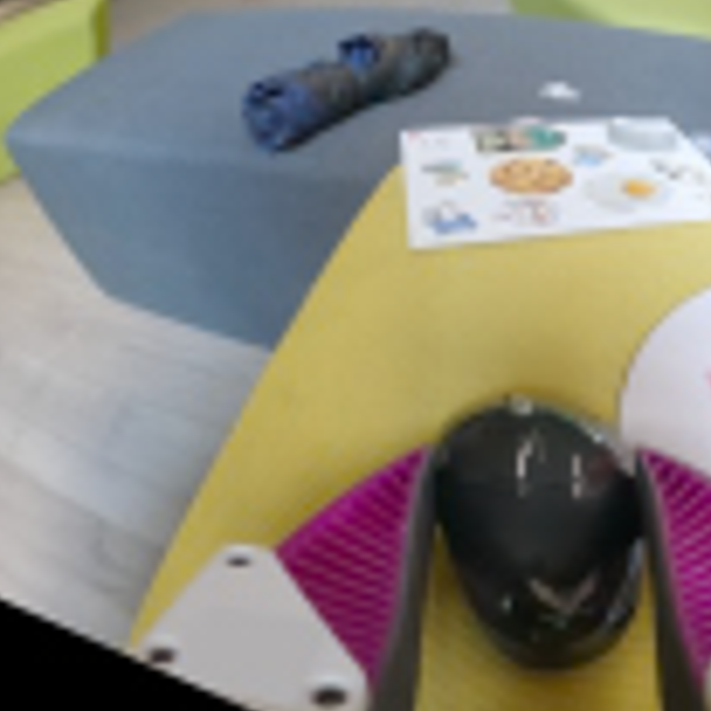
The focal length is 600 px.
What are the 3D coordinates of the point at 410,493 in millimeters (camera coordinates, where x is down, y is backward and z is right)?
(32, -136, 11)

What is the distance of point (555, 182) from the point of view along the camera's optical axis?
0.346 metres

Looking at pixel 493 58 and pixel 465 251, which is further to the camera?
pixel 493 58

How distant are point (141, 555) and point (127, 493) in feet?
0.315

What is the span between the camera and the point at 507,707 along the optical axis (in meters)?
0.162

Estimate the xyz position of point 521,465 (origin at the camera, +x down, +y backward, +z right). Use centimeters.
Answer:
(2.8, -14.1, 3.8)

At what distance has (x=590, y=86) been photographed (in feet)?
1.782

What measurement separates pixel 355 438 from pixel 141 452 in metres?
0.623

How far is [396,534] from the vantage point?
122 mm

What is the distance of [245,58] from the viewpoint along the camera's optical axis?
726mm

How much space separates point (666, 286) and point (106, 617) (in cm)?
68.3

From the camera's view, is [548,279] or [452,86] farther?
[452,86]

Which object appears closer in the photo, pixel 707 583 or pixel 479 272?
pixel 707 583

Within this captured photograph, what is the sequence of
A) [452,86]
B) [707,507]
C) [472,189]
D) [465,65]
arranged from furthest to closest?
[465,65] → [452,86] → [472,189] → [707,507]

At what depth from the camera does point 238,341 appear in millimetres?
897

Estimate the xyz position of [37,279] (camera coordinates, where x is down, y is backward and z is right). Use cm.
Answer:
(-10.7, -109.2, -65.7)

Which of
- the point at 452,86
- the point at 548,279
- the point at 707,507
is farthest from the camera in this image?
the point at 452,86

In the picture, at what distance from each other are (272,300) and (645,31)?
2.007 ft

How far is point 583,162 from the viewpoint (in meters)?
0.360

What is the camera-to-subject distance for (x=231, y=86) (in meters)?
0.660

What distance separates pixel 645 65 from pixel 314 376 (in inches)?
22.52

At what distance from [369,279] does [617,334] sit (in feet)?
0.420

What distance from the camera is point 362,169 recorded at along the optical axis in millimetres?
487
